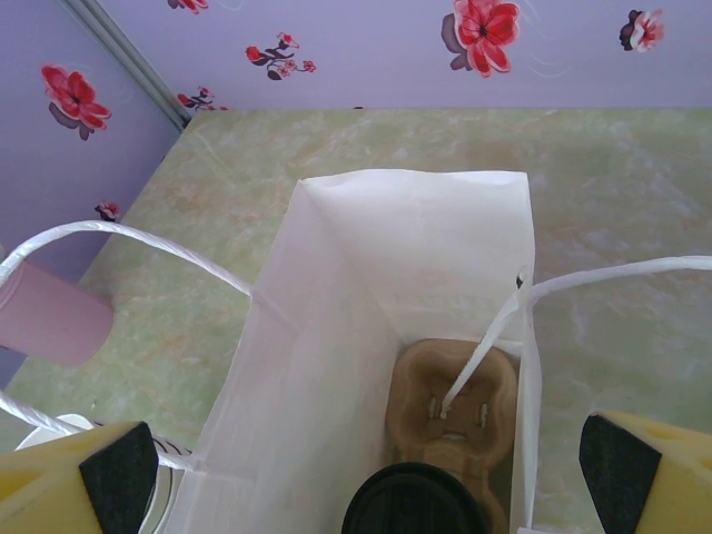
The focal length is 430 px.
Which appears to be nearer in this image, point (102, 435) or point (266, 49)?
point (102, 435)

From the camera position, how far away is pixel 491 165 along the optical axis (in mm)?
526

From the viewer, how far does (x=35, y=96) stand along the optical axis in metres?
0.654

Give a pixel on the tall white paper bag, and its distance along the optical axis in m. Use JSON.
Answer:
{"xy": [423, 246], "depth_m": 0.256}

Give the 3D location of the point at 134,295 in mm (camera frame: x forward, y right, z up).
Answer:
(627, -327, -40)

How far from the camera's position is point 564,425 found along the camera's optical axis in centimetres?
36.2

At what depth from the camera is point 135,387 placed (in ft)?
1.770

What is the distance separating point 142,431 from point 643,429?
99 millimetres

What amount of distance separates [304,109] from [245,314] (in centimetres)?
36.7

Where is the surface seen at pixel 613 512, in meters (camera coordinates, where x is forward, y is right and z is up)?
(0.083, 0.049, -0.048)

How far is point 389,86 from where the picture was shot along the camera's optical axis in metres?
0.607

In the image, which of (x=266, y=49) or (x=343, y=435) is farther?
(x=266, y=49)

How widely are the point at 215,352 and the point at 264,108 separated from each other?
44.3cm

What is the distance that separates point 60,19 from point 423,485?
0.825 metres

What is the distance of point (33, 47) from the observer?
64.1cm

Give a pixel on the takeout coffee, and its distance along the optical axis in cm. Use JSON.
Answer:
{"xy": [406, 506], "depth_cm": 25.4}

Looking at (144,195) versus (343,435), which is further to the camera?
(144,195)

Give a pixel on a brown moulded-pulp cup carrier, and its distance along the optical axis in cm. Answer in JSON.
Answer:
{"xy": [455, 407], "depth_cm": 39.3}

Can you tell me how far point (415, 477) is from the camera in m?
0.262

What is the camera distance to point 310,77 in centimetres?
64.8
